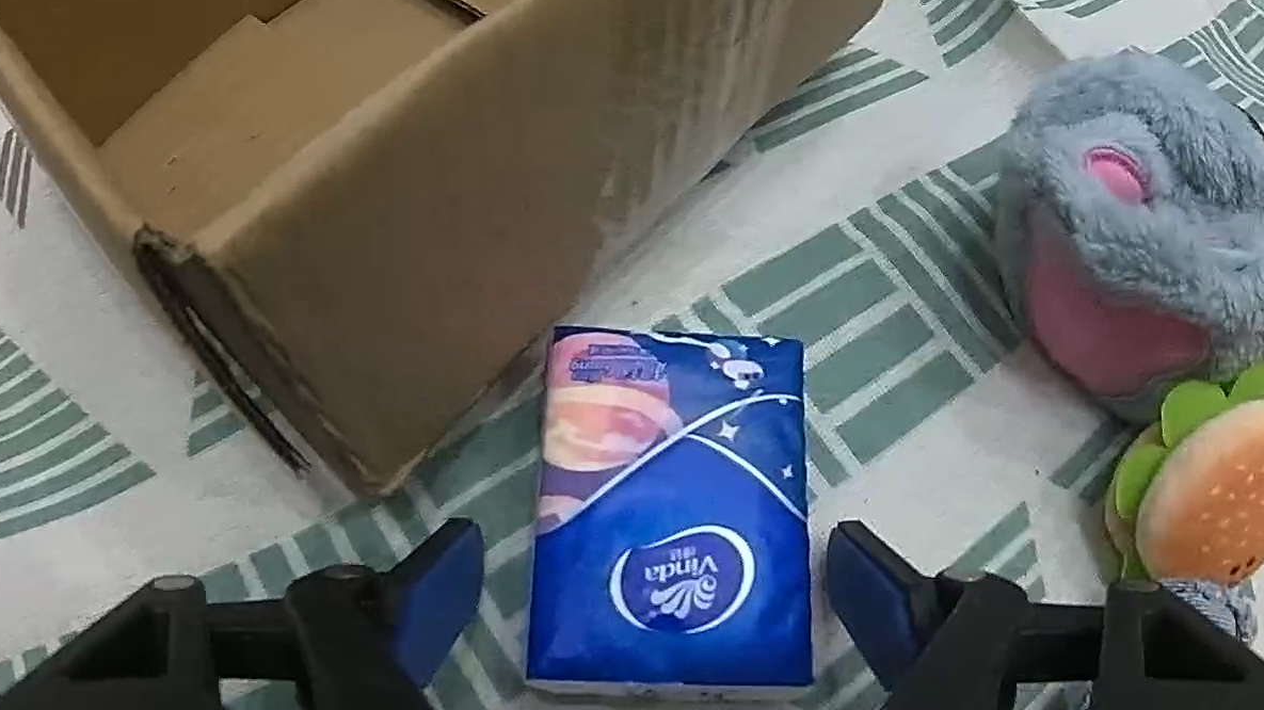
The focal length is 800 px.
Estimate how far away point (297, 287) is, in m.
0.084
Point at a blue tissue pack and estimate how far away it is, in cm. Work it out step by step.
Location: (671, 512)
Edges: (536, 508), (808, 523)
Span in the image = √((808 - 536)² + (523 - 508)²) = 272 px
Physical span ≈ 4.7 cm
Distance = focal length · physical span / span in the image = 800 · 4.7 / 272 = 13.8 cm
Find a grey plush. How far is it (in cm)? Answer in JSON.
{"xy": [1170, 234], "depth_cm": 13.6}
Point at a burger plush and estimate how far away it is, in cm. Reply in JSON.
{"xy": [1209, 489], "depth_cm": 13.6}
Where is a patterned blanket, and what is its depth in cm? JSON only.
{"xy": [892, 264], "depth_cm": 19.3}
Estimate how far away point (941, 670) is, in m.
0.075
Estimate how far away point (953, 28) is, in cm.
23.9
